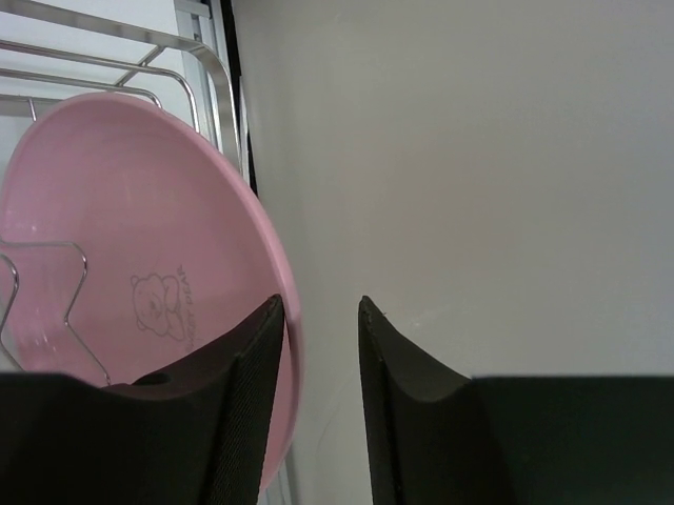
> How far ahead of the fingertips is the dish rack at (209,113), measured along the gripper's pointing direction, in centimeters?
24.8 centimeters
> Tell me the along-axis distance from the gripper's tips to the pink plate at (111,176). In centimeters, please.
6.2 centimeters
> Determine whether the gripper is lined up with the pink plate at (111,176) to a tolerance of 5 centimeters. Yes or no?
No
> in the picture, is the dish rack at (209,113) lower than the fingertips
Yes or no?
No
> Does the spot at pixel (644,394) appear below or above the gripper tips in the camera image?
Below
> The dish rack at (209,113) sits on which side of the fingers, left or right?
Left
